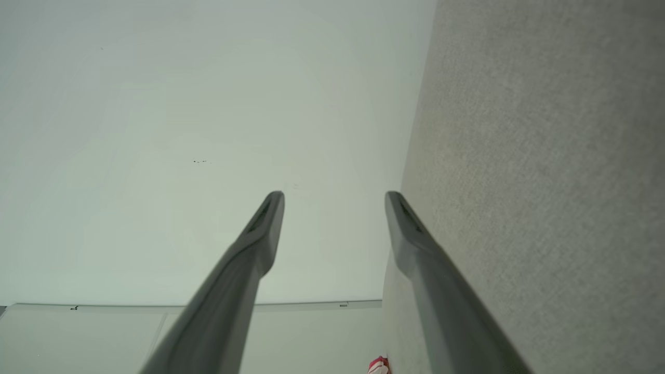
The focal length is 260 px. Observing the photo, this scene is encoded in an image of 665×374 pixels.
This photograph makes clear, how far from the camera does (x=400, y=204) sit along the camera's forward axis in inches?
3.82

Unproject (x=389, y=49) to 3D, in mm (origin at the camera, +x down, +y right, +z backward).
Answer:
(-284, 123, -529)

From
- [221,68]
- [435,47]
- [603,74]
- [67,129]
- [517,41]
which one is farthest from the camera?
[67,129]

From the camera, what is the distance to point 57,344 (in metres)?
0.896

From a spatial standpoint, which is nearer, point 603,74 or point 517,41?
point 603,74

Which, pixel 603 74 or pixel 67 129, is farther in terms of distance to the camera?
pixel 67 129

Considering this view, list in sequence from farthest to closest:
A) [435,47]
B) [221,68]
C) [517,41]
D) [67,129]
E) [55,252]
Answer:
[55,252] > [67,129] > [221,68] > [435,47] > [517,41]

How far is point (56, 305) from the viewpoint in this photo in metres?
1.054

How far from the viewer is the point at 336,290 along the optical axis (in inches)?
43.01

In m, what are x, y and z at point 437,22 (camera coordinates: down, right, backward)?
(-0.199, 0.129, -0.305)

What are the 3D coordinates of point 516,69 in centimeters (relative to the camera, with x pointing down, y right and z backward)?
(-8.0, 12.8, -17.1)

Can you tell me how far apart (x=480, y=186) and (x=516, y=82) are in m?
0.085

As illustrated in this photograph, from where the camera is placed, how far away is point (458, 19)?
0.818 ft

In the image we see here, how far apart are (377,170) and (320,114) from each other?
227 mm

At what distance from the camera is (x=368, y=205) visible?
2.602ft

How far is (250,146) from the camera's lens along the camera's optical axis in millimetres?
671

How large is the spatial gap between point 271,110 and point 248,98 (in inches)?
2.27

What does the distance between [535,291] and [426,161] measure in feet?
0.687

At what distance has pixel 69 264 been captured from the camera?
38.54 inches

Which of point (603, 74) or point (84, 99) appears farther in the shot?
point (84, 99)

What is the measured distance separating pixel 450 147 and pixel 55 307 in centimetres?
165.4

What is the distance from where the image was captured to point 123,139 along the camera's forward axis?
0.658m

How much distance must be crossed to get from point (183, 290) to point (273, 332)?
0.433m
